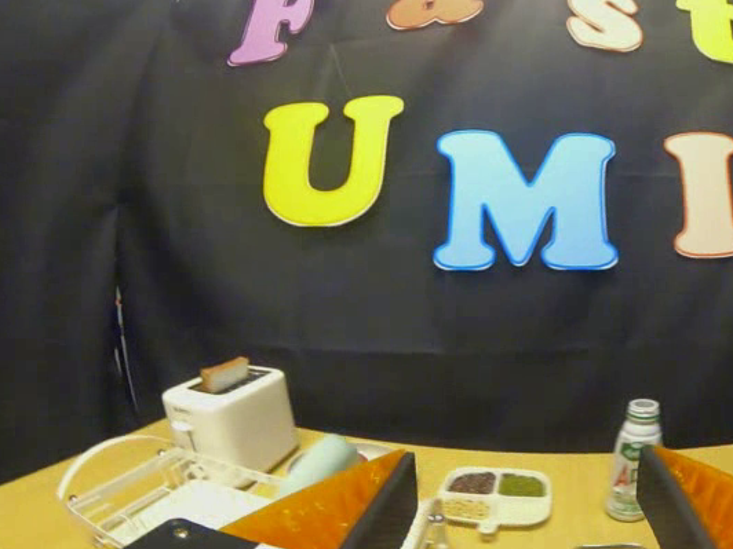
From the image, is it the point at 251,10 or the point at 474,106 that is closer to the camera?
the point at 474,106

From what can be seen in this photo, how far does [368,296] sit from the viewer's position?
2.967 feet

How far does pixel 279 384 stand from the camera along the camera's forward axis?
74.2cm

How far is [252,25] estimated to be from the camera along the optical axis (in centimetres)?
106.9

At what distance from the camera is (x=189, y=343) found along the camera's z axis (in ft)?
3.407

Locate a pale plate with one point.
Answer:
(376,451)

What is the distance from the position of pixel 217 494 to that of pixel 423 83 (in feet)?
3.124

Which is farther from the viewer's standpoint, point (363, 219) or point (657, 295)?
point (363, 219)

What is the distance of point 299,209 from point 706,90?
0.946m

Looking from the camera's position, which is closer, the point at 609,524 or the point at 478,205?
the point at 609,524

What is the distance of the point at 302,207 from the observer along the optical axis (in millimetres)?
965

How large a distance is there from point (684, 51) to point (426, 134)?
64.1 cm

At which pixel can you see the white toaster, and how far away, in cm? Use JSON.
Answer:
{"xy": [233, 414], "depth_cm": 61.3}

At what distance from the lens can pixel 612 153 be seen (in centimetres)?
76.9

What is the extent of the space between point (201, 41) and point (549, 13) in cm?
96.5

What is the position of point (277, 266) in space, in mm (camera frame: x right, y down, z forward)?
(-196, -20, 971)

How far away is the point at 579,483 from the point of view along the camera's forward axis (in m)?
0.536

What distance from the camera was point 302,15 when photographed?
1030mm

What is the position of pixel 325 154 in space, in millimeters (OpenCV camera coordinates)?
(-103, -293, 962)
